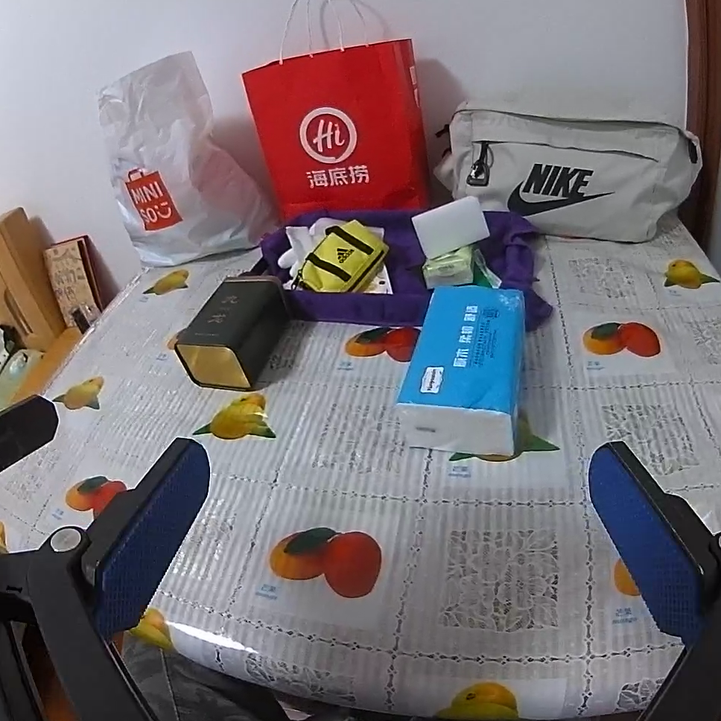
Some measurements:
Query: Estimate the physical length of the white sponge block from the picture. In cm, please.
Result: 8.2 centimeters
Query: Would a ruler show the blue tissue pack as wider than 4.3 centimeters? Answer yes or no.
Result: yes
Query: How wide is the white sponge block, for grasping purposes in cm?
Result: 5.4 centimeters
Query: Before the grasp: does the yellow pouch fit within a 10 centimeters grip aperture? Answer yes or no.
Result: yes
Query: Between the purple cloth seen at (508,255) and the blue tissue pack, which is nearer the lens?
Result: the blue tissue pack
